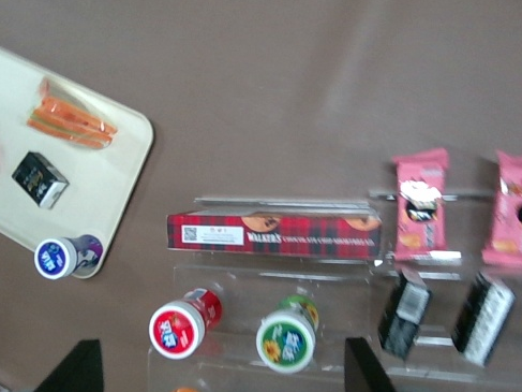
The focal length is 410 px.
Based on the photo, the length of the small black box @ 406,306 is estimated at 0.08 m.
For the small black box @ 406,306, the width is 0.03 m.
